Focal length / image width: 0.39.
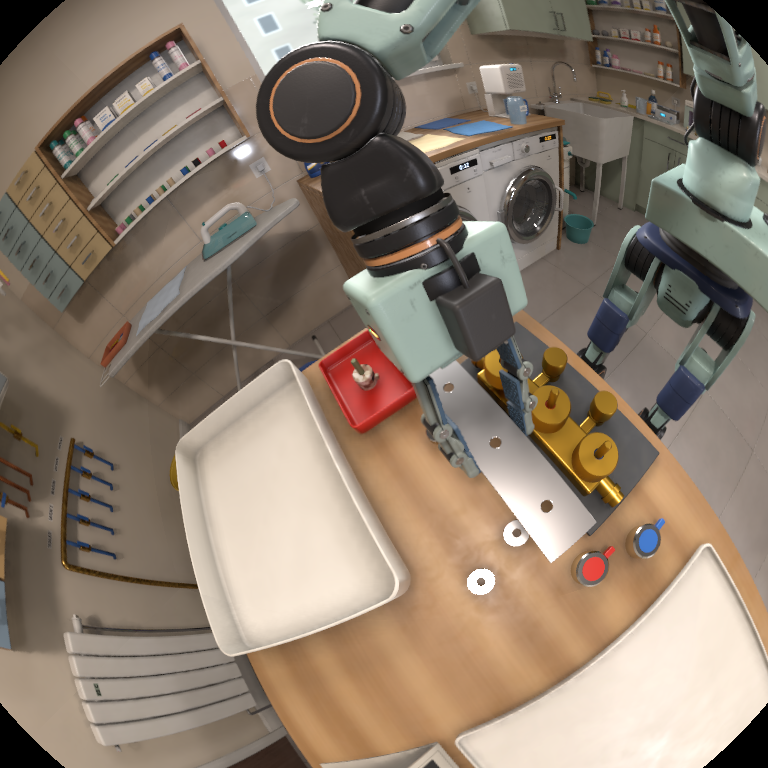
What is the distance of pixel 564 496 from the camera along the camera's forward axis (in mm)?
225

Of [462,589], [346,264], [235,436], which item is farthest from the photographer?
[346,264]

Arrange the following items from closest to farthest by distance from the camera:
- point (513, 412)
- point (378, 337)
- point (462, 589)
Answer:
point (378, 337) → point (513, 412) → point (462, 589)

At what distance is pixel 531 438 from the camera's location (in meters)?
0.34

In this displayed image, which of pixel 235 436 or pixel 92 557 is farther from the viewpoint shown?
pixel 92 557

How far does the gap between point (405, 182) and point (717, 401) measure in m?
1.82

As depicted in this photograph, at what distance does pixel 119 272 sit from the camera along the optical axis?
101.4 centimetres

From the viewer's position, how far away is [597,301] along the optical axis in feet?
4.43

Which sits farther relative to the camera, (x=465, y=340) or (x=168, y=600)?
(x=168, y=600)

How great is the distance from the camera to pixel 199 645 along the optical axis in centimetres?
73.1

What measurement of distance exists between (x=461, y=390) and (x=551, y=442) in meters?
0.13

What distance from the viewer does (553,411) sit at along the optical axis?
29.7cm

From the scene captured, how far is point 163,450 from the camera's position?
147.7 centimetres

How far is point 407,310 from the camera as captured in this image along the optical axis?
0.485ft

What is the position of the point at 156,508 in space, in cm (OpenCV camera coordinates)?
(-118.6, 64.9, 116.0)

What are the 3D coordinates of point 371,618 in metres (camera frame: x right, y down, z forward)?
(-0.016, 0.294, 0.297)

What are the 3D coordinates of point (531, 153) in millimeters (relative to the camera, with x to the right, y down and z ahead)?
(710, -1110, 1025)

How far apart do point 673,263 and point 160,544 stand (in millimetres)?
2034

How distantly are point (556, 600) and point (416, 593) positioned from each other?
0.557 feet

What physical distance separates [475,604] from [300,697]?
11.48 inches

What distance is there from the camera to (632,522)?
9.89 inches

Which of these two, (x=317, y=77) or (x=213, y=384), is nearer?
(x=317, y=77)

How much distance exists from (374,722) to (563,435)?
1.475 ft
